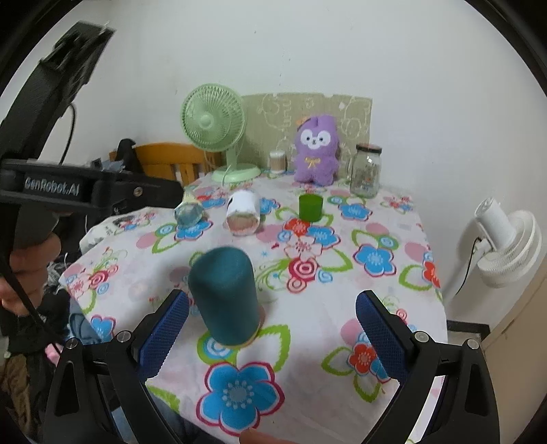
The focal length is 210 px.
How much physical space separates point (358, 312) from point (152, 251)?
391 millimetres

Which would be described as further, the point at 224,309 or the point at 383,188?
the point at 383,188

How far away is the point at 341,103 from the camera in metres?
0.547

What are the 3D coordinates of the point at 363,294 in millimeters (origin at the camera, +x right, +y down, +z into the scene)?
(50, 34, 104)

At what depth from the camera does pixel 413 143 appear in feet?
1.676

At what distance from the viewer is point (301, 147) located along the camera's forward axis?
598mm

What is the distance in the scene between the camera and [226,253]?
19.1 centimetres

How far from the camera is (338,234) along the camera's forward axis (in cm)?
39.8

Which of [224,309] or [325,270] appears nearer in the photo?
[224,309]

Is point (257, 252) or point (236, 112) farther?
point (236, 112)

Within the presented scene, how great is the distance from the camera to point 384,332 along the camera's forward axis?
7.6cm

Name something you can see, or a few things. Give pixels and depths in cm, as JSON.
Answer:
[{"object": "cup", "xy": [224, 294], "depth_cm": 16.2}]

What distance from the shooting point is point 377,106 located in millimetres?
503

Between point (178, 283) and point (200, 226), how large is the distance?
0.173m

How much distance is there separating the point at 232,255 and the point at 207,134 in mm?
499

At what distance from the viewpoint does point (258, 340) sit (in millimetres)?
224

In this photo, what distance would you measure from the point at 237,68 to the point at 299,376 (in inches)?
34.40

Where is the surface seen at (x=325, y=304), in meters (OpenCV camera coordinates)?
(0.072, 0.095, 0.263)
